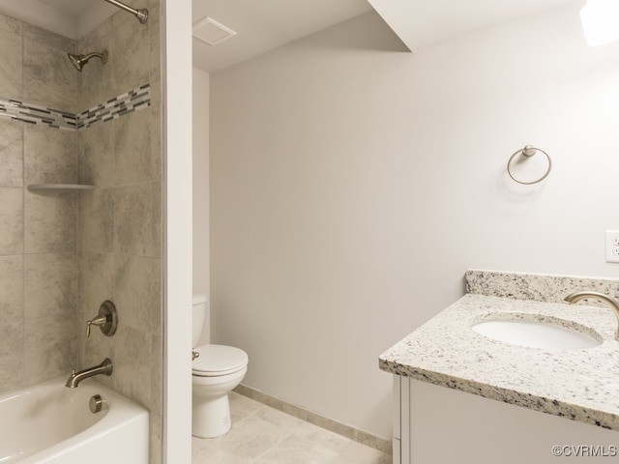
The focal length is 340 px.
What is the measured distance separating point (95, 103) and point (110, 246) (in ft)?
2.26

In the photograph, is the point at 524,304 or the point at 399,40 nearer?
the point at 524,304

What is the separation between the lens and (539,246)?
148cm

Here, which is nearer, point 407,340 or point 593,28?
point 407,340

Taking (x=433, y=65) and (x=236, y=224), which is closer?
(x=433, y=65)

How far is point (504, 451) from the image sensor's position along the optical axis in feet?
2.31

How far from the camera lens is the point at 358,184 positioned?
6.43 feet

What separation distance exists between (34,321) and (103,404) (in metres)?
0.58

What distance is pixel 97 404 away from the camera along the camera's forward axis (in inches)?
55.9

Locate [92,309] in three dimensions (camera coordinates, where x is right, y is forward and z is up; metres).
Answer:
(-1.03, 1.64, -0.37)

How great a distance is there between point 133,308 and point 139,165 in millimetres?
569

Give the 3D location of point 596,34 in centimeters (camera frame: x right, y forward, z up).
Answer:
(100, 120, 69)

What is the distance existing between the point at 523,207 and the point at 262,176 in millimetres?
1553

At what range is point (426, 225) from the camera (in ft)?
5.74

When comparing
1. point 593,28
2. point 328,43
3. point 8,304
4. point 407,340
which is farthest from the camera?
point 328,43

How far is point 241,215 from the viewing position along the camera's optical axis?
249 cm

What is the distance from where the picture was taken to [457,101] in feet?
5.42

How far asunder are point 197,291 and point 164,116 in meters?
1.68

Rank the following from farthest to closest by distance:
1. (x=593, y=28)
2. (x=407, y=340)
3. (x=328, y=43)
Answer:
(x=328, y=43), (x=593, y=28), (x=407, y=340)

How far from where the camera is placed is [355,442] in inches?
77.3

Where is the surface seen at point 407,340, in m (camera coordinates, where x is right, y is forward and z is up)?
(0.26, 0.93, -0.29)

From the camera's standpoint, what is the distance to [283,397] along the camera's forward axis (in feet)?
7.51

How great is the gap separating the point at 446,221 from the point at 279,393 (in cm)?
156
